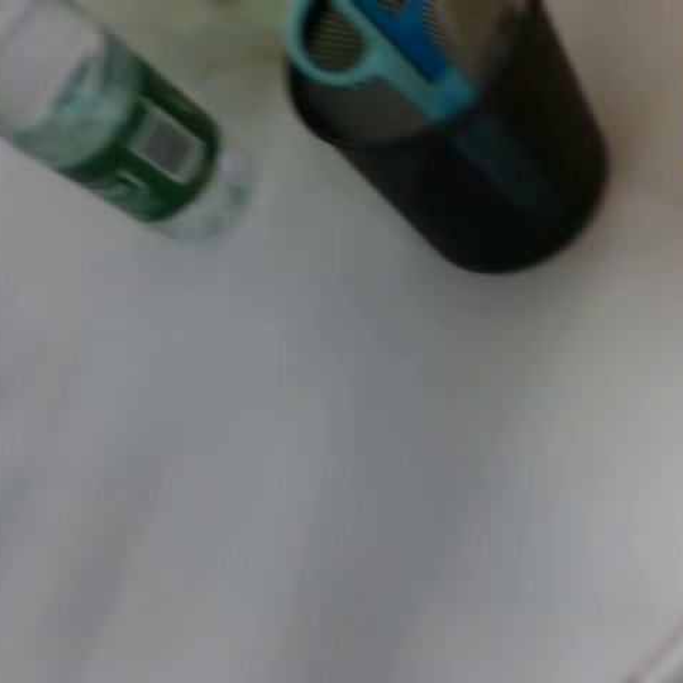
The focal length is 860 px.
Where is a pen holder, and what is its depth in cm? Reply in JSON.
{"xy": [471, 158], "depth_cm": 26.9}
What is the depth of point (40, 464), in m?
0.417
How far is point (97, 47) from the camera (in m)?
0.331
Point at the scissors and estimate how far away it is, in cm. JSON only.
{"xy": [373, 49], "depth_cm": 28.5}
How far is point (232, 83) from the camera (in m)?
0.444
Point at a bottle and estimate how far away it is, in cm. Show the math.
Position in the image: (117, 120)
Opposite edges: (46, 165), (134, 51)
Span in the image = √((134 - 46)² + (165 - 51)²) = 144 px
Physical span ≈ 5.8 cm
Depth = focal length × physical span / span in the image = 860 × 5.8 / 144 = 34.6 cm
